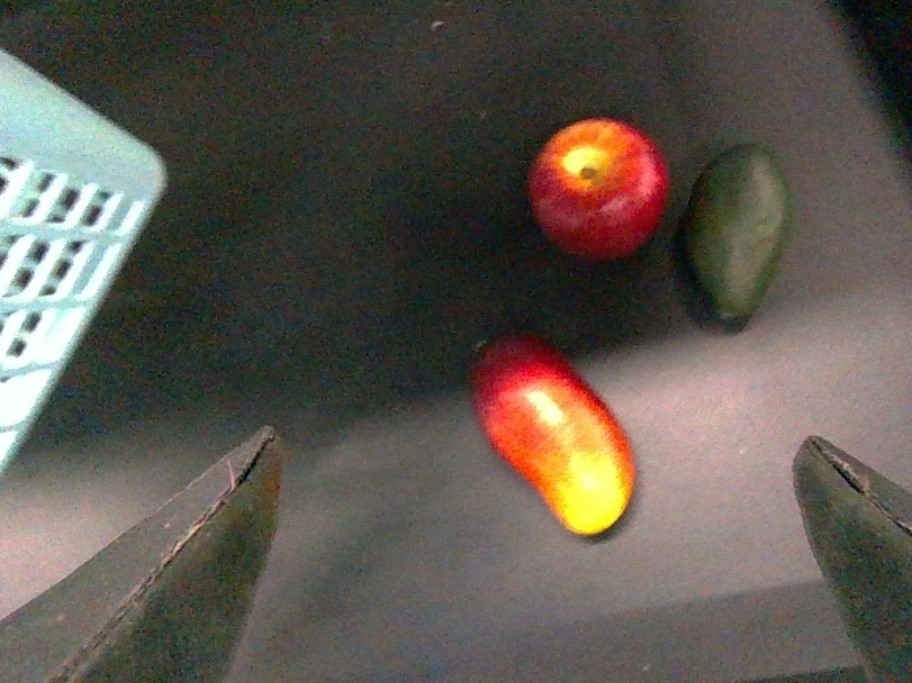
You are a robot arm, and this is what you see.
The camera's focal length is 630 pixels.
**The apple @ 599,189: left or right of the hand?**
right

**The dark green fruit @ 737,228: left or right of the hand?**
right

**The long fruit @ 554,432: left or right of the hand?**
right

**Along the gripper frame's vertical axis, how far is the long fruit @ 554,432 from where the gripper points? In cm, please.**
15.1 down

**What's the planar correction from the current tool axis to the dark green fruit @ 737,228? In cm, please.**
12.7 right and 5.8 down

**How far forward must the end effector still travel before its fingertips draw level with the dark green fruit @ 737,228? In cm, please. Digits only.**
24.0

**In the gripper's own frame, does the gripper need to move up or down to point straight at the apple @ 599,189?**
down

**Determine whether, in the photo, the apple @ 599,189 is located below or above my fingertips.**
above

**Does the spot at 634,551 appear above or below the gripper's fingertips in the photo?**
below

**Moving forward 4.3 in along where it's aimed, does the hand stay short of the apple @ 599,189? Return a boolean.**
true

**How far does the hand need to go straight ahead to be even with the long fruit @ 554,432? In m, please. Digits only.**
0.181

